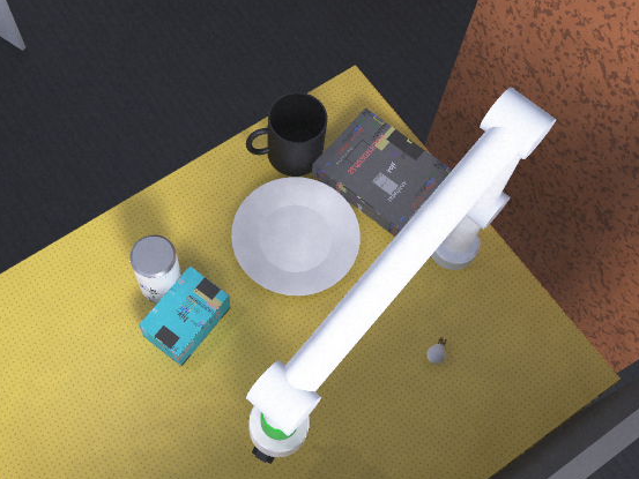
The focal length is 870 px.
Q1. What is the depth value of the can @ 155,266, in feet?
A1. 4.0 feet

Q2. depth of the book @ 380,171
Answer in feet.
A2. 4.6 feet

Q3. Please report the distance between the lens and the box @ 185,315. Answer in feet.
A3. 4.1 feet

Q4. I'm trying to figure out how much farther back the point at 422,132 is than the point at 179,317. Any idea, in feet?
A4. 4.1 feet

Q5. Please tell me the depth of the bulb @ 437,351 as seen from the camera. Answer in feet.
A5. 4.3 feet

